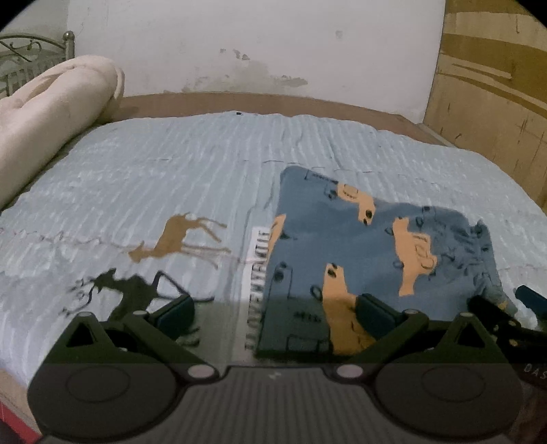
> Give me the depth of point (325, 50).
Approx. 1.072 m
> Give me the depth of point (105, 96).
Approx. 0.568 m
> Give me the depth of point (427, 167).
Approx. 0.430 m
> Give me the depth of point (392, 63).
Approx. 1.072 m
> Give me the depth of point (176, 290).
Approx. 0.164 m
